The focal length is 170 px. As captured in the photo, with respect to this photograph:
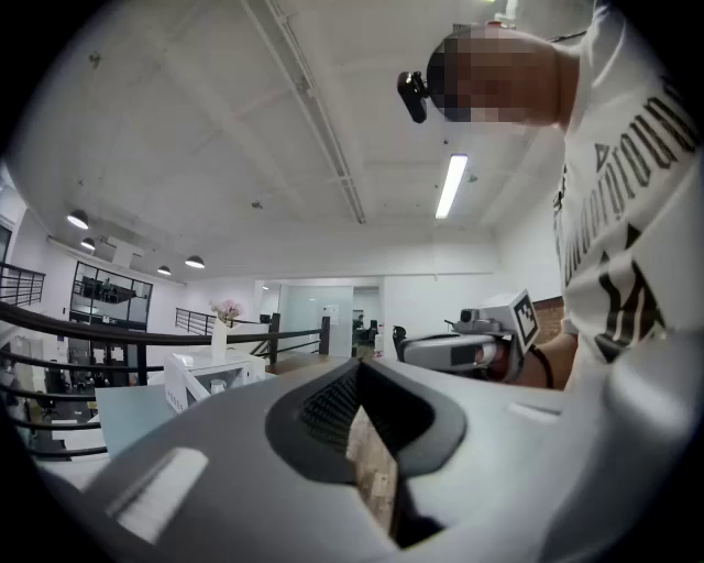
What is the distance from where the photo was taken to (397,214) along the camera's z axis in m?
3.475

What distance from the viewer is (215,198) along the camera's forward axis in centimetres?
284.6

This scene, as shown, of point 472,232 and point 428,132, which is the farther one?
point 472,232

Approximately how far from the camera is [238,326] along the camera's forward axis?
276.8 cm

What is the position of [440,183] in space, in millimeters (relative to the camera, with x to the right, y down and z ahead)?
(1480, -1635, 2406)

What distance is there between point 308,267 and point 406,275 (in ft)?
7.052

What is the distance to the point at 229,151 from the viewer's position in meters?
1.874

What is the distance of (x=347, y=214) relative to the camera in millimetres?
3706

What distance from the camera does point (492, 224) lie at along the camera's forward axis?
305.0cm

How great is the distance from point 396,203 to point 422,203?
0.532 meters

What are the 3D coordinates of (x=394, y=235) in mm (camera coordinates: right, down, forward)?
(882, -932, 3473)

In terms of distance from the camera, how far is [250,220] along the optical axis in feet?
12.606

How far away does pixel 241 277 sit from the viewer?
4173 millimetres

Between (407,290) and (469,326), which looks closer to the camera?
(469,326)

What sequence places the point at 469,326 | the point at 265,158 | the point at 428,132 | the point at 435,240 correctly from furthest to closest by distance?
1. the point at 435,240
2. the point at 265,158
3. the point at 428,132
4. the point at 469,326

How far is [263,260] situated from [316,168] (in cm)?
269.6

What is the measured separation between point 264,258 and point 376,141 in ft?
12.013
